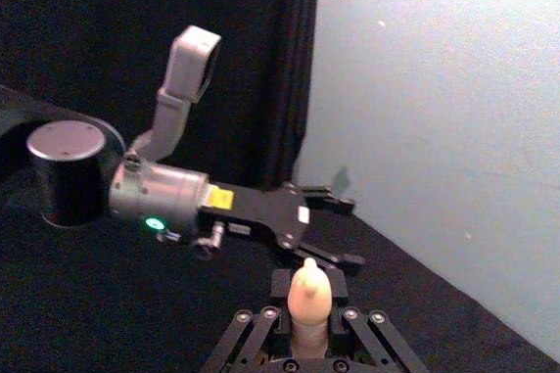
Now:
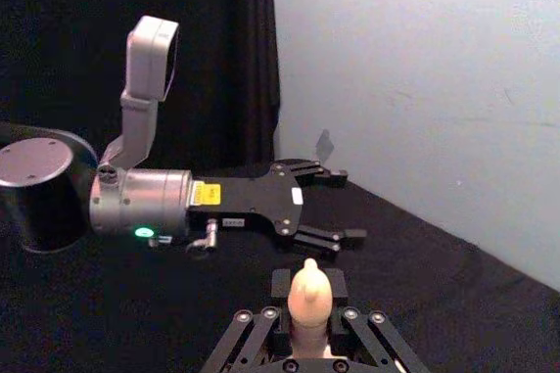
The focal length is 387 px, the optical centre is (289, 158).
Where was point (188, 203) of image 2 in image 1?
[201, 203]
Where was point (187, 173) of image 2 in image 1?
[204, 176]
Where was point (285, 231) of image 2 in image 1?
[286, 245]
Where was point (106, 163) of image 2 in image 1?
[133, 152]
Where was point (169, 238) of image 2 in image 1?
[178, 236]
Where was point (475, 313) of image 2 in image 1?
[464, 366]
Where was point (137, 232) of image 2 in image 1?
[148, 222]
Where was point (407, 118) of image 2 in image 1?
[424, 165]
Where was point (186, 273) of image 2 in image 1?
[186, 277]
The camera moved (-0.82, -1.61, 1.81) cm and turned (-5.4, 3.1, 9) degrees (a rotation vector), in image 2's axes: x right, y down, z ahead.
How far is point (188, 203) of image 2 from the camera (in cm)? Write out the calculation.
In image 1: (201, 203)
Lens distortion: small
With the camera's turn undone = (201, 203) rotated by (5.4, -3.1, -9) degrees = (185, 182)
Disparity in y = 182 − 203 = -21 px
Pixels from centre = 182 − 158 = 24 px
Depth = (focal length × move down − pixels from centre × move ahead) / disparity = (387 × (-1.61) − 24 × 1.81) / (-21) = (-623.07 − 43.44) / (-21) = -666.51 / (-21) = 31.7 cm
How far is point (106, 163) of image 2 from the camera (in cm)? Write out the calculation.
In image 1: (133, 152)
Lens distortion: small
With the camera's turn undone = (133, 152) rotated by (5.4, -3.1, -9) degrees = (106, 142)
Disparity in y = 142 − 163 = -21 px
Pixels from centre = 142 − 158 = -16 px
Depth = (focal length × move down − pixels from centre × move ahead) / disparity = (387 × (-1.61) − (-16) × 1.81) / (-21) = (-623.07 − (-28.96)) / (-21) = -594.11 / (-21) = 28.3 cm
